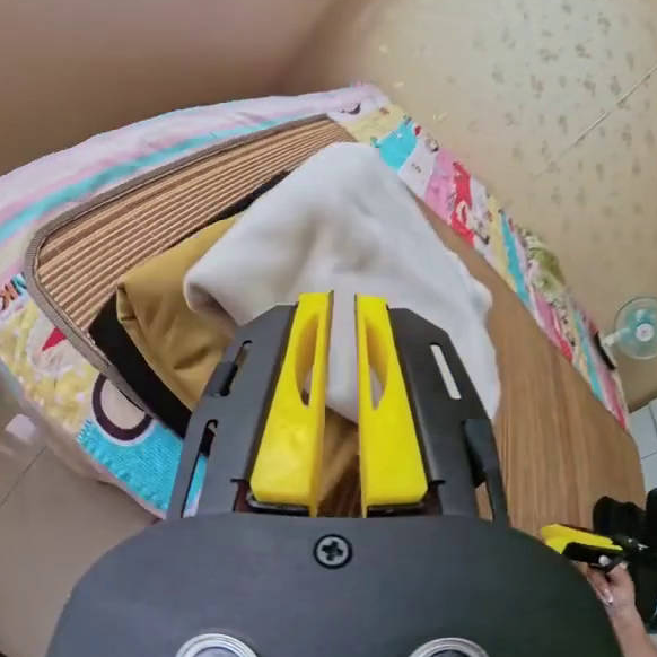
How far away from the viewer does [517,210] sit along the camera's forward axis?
1541 mm

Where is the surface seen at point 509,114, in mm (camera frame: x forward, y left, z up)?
(1258, -941, 1112)

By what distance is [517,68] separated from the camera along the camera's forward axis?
1092 mm

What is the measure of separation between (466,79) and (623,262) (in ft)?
4.810

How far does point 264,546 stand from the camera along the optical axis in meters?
0.050

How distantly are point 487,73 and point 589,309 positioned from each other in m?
1.622

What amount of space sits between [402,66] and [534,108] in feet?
2.460

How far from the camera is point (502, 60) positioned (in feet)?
3.613

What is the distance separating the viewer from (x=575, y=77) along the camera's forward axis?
977 millimetres

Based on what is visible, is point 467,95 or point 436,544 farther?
point 467,95

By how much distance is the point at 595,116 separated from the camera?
1.047m

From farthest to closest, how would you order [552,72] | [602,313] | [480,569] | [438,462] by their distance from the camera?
[602,313]
[552,72]
[438,462]
[480,569]

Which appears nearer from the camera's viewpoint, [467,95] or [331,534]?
[331,534]

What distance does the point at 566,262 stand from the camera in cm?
159.1

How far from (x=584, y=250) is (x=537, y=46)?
3.944 ft

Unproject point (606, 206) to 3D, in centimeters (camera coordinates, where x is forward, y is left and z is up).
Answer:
(129.1, -158.7, 67.5)

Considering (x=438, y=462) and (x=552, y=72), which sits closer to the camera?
(x=438, y=462)

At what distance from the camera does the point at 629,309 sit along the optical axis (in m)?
1.372

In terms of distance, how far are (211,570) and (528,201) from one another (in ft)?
6.528

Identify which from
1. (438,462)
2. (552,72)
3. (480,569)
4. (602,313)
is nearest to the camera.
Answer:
(480,569)

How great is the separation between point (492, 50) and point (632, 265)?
1.549 meters

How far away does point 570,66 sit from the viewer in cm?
95.2

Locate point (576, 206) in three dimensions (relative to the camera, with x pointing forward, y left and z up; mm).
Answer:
(1378, -1406, 678)
